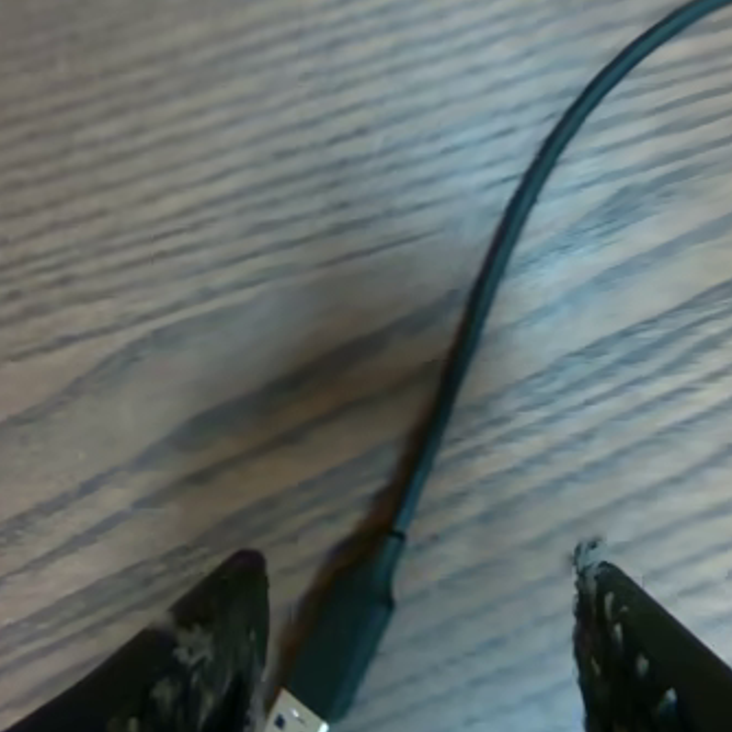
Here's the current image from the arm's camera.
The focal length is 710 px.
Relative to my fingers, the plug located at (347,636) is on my left.
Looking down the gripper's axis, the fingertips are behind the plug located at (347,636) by 2.7 cm.
